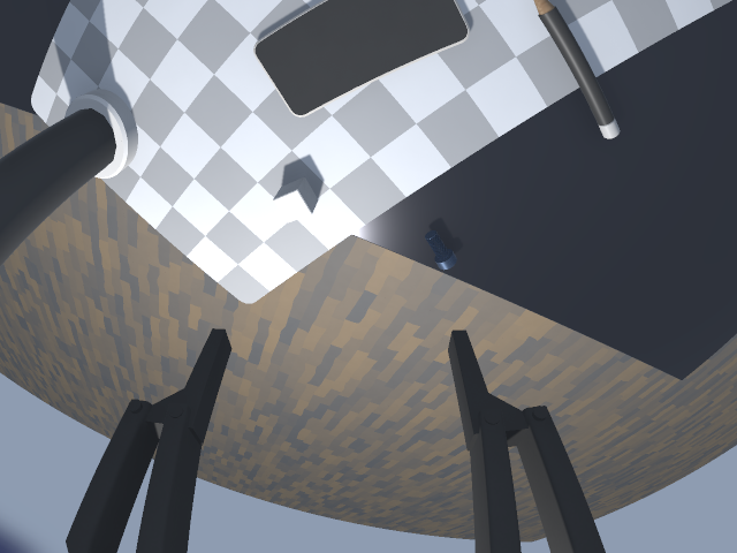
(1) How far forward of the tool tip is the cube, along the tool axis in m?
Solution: 0.189 metres more.
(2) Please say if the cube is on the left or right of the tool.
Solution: Left, that's it.
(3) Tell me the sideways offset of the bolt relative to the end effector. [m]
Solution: 0.077 metres right, more or less.
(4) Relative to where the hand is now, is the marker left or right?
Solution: Pretty sure it's right.
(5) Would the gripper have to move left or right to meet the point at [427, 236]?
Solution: Right, that's it.
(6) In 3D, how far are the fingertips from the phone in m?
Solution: 0.212 metres away.
